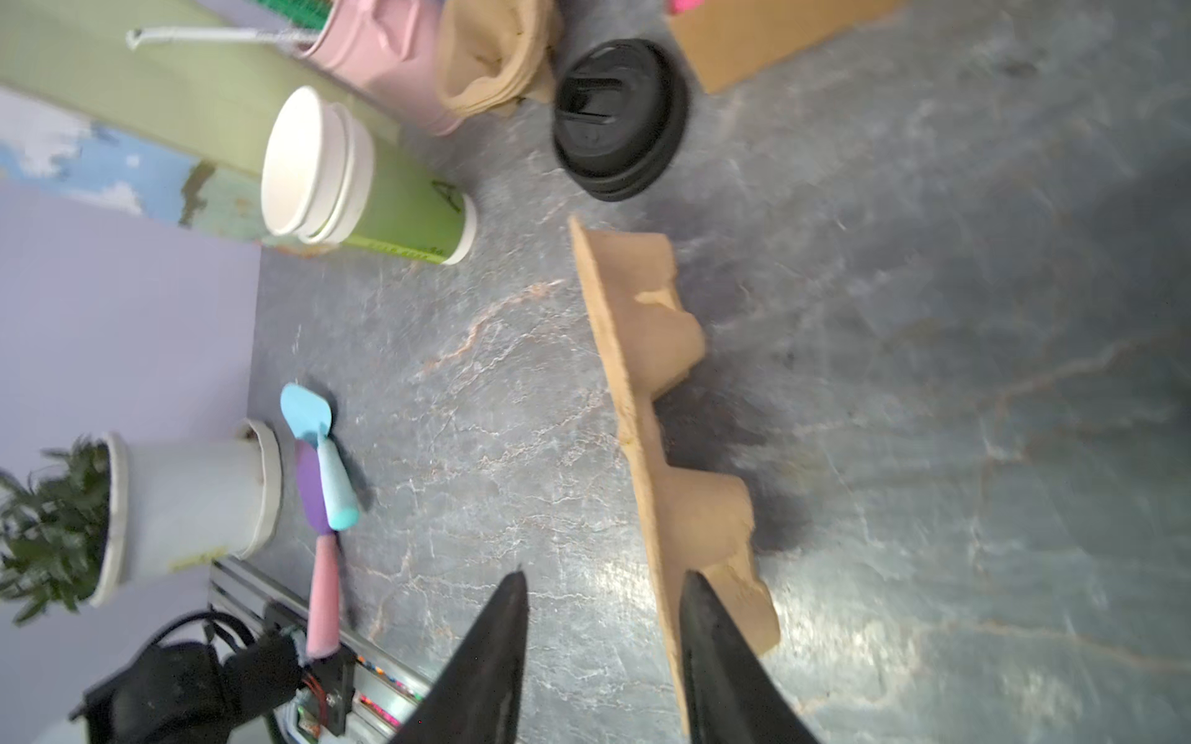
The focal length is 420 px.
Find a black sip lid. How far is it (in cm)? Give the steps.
Position in the image: (622, 91)
Endpoints: (578, 60), (659, 175)
Apparent span = sqrt((659 - 578)^2 + (175 - 60)^2) = 141 px
Real span: about 8.6 cm
Depth = focal length * real span / apparent span = 420 * 8.6 / 141 = 25.6 cm
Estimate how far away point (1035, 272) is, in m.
0.166
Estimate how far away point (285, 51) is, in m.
0.349
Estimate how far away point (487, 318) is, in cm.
34.1
